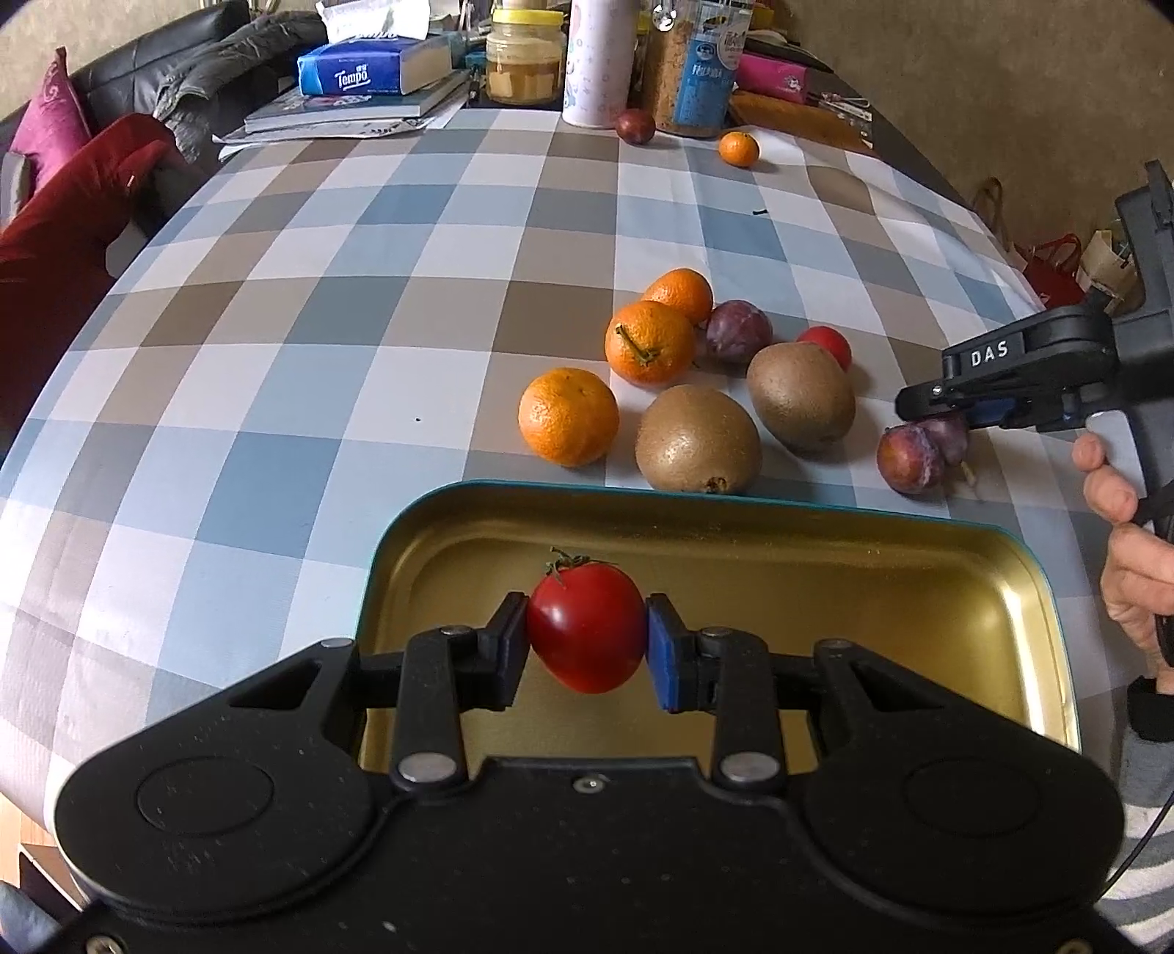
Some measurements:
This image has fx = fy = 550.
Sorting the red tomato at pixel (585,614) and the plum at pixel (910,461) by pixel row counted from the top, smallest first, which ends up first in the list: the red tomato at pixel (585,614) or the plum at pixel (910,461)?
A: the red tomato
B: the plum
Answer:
B
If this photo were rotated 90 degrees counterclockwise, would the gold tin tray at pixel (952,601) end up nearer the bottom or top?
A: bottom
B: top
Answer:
B
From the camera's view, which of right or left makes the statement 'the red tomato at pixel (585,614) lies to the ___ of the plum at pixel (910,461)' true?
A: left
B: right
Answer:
A
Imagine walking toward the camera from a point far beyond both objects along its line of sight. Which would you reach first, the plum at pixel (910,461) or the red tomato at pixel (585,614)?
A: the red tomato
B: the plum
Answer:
B
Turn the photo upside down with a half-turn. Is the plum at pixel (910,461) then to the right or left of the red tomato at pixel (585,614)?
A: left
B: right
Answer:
A
